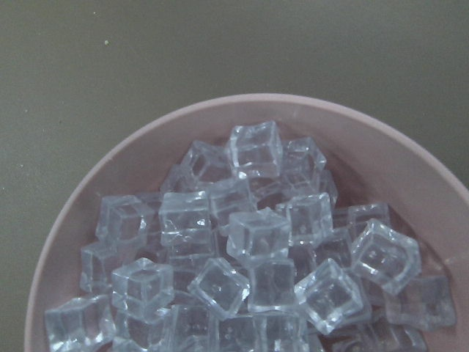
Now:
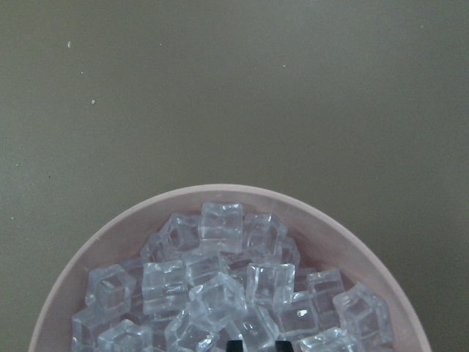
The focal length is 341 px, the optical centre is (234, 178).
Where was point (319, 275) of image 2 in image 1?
[362, 207]
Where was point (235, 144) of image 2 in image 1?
[260, 83]
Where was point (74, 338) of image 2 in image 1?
[83, 273]
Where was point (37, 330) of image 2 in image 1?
[43, 260]
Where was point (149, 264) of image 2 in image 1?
[169, 193]
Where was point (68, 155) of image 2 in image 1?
[80, 99]
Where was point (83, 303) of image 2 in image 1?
[93, 236]
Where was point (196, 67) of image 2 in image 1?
[217, 2]
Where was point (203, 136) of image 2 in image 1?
[225, 76]
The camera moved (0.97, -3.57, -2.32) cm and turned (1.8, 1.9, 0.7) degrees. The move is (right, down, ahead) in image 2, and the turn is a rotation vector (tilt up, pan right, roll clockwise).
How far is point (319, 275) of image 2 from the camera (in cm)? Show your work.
Same point in image 1: (362, 207)
Lens distortion: small
Without the rotation = (362, 207) rotated by (-1.8, -1.9, -0.7) degrees = (350, 216)
Parallax in y = 216 - 275 = -59 px
Pixels from centre = 216 - 178 = 38 px
Depth = (focal length * move down - pixels from centre * move ahead) / parallax = (341 * (-3.57) - 38 * (-2.32)) / (-59) = (-1217.37 - (-88.16)) / (-59) = -1129.21 / (-59) = 19.1 cm
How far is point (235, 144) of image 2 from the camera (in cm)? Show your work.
Same point in image 1: (260, 83)
Lens distortion: small
Without the rotation = (260, 83) rotated by (-1.8, -1.9, -0.7) degrees = (247, 94)
Parallax in y = 94 - 144 = -50 px
Pixels from centre = 94 - 178 = -84 px
Depth = (focal length * move down - pixels from centre * move ahead) / parallax = (341 * (-3.57) - (-84) * (-2.32)) / (-50) = (-1217.37 - 194.88) / (-50) = -1412.25 / (-50) = 28.2 cm
